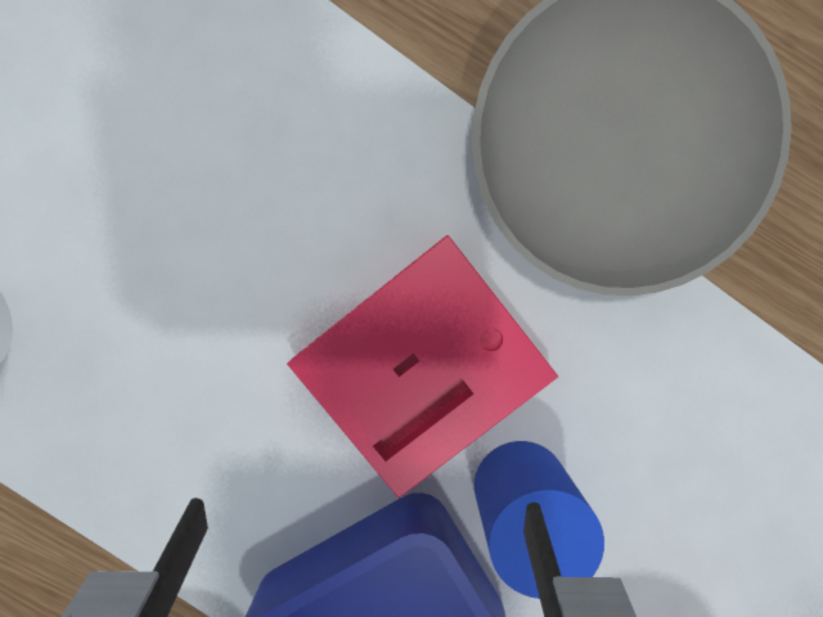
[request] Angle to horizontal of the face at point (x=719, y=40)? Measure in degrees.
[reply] 56°
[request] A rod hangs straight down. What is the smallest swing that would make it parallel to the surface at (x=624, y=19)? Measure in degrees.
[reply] 45°
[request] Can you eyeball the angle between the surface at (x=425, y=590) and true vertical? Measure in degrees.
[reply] 90°
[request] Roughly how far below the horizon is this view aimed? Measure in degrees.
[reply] 84°
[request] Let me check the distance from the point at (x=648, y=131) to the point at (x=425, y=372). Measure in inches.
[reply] 5 in
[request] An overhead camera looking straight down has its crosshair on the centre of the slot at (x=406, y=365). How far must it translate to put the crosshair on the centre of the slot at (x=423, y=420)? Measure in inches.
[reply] 1 in
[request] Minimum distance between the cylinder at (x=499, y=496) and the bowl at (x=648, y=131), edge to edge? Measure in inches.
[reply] 3 in
